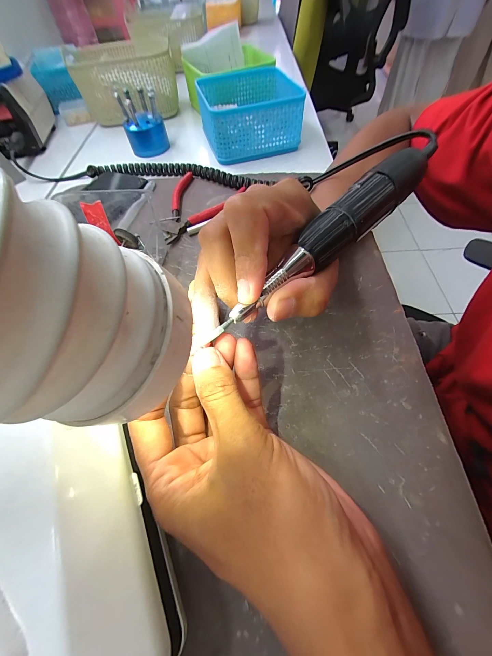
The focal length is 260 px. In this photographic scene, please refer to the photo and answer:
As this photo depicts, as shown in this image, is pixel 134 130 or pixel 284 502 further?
pixel 134 130

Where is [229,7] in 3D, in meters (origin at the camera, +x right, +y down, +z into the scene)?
(-0.048, -0.954, 0.767)

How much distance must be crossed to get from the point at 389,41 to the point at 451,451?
6.210 ft

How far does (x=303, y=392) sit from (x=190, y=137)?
48.3 cm

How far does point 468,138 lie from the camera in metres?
0.234

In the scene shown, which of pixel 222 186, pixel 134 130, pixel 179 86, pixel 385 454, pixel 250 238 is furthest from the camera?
pixel 179 86

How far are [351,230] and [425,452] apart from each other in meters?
0.145

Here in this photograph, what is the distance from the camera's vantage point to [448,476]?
155mm

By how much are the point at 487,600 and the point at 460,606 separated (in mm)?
14

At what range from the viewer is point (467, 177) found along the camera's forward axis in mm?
250

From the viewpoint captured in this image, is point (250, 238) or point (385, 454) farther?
point (385, 454)

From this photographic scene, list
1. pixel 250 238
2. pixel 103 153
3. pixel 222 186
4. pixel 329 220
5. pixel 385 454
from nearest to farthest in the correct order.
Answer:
pixel 250 238 → pixel 329 220 → pixel 385 454 → pixel 222 186 → pixel 103 153

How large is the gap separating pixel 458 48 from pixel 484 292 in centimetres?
228.7

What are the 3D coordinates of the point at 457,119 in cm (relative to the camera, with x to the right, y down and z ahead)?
(19.9, -19.6, 24.2)

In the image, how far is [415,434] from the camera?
0.169m

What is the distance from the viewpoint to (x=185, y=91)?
59.6cm

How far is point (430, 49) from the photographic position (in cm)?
145.0

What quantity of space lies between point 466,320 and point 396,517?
260mm

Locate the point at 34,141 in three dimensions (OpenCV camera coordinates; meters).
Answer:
(-0.338, -0.298, 0.411)

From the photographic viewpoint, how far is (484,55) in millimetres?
1730

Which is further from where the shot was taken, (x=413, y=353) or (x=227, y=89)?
(x=227, y=89)

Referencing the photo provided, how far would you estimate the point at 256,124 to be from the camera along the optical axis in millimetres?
339

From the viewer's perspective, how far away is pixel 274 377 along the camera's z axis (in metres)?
0.195
